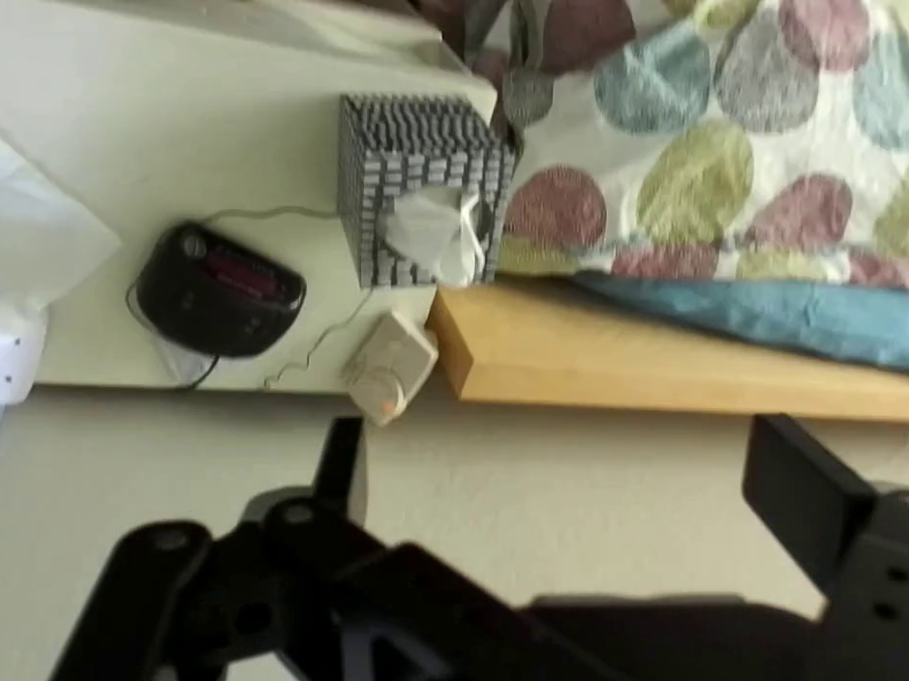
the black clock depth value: 63.1 centimetres
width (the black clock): 13.9 centimetres
